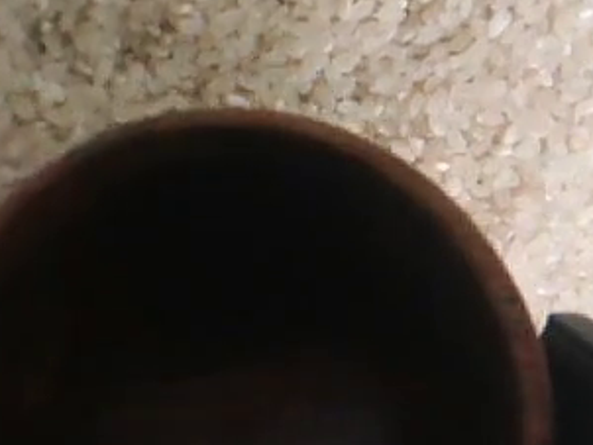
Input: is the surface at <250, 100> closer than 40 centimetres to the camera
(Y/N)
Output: Y
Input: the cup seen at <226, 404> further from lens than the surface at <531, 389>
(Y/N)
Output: Y
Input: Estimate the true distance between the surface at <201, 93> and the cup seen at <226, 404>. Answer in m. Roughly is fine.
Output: ~0.05 metres
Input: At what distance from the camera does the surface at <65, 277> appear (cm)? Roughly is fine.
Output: ~13 centimetres
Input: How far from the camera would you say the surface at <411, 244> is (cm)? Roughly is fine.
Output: ~12 centimetres
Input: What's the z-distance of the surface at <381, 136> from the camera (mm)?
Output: ~170 millimetres
